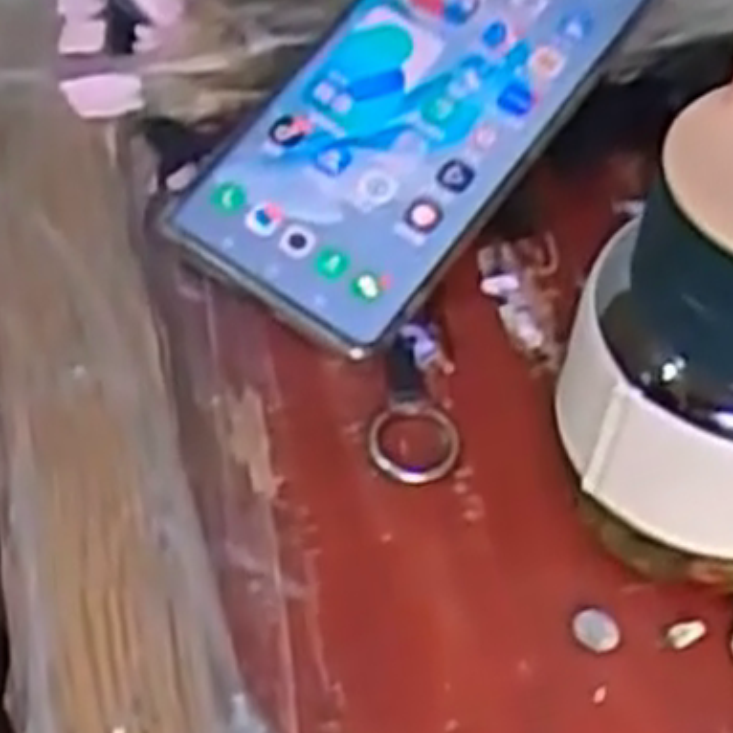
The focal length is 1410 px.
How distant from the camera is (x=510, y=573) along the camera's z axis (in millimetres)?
352

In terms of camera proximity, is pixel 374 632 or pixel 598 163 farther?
pixel 598 163

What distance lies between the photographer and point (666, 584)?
350 millimetres

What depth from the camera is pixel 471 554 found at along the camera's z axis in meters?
0.357

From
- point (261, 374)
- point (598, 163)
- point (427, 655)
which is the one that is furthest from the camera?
point (598, 163)

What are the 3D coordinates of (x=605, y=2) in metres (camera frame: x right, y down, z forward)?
(0.070, -0.108, 0.431)

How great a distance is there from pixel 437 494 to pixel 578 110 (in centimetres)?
13.0

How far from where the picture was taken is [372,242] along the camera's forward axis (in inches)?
15.60

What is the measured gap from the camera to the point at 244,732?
0.317m

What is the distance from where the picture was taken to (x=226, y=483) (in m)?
0.369

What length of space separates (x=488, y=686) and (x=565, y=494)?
0.056 metres

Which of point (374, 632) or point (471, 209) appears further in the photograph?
point (471, 209)

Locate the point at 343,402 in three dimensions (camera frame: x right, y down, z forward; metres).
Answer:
(-0.006, 0.010, 0.383)

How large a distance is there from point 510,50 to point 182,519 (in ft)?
0.583

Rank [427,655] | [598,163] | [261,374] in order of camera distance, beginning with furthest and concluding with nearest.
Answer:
1. [598,163]
2. [261,374]
3. [427,655]

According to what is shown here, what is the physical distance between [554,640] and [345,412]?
84mm

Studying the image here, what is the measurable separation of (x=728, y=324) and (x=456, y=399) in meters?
0.100

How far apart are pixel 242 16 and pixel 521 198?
10.6 cm

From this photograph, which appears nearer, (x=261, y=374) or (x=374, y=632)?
(x=374, y=632)

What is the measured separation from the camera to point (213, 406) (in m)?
0.380

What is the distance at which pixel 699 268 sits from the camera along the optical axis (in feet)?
0.988

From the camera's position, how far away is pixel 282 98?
16.47 inches

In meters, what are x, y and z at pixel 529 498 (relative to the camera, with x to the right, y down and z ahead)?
(0.042, 0.034, 0.367)
